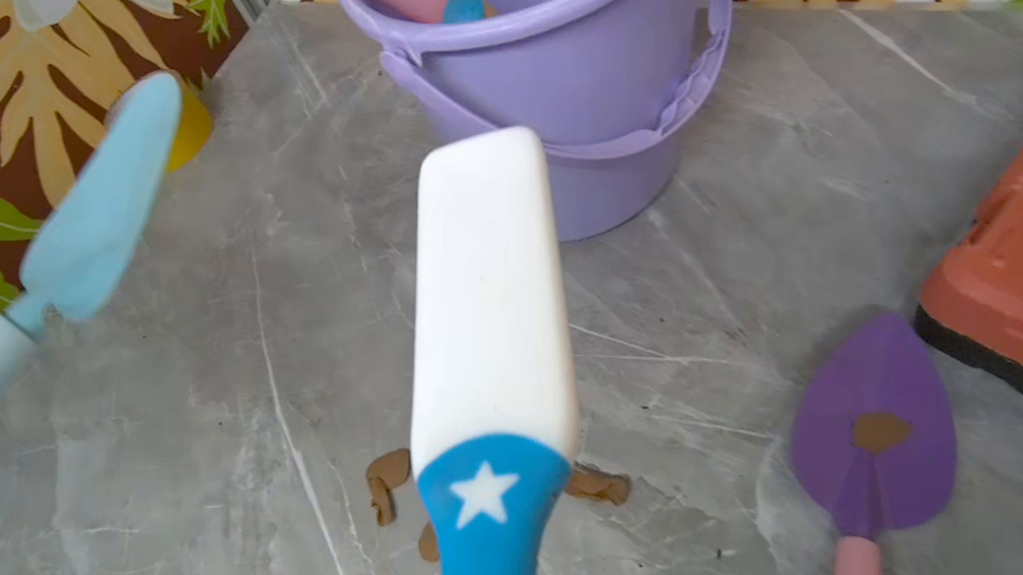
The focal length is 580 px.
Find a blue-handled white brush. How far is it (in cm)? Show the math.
Location: (495, 400)
Edges: (422, 498), (556, 498)
Span in the image = 556 − 422 = 134 px
Physical span ≈ 2.4 cm
Distance from the camera = focal length × physical span / span in the image = 580 × 2.4 / 134 = 10.4 cm
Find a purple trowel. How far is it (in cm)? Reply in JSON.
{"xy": [874, 440], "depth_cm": 29.5}
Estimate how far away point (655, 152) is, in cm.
35.5
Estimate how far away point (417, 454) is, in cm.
11.4
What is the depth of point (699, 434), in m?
0.325
